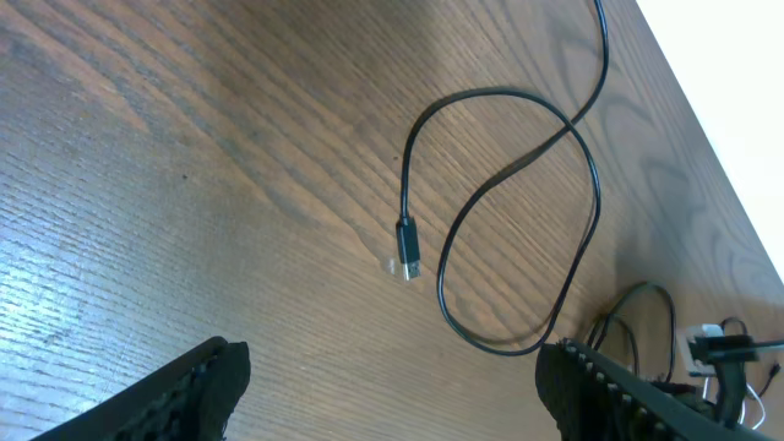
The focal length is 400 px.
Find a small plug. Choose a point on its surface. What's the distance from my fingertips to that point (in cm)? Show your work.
Where the fingertips would meet: pixel (390, 362), depth ≈ 9.5 cm
Small plug: pixel (407, 226), depth ≈ 28.7 cm
Ahead = object depth − fingertip depth = 28.7 − 9.5 = 19.2 cm
Right of the fingertips ≈ 1.0 cm
Down from the fingertips ≈ -3.0 cm
Total distance = √(ahead² + right² + down²) = √(19.2² + 1.0² + (-3.0)²) = 19.5 cm
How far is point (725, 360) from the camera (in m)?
0.318
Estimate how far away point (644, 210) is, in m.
0.455
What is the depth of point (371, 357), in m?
0.292
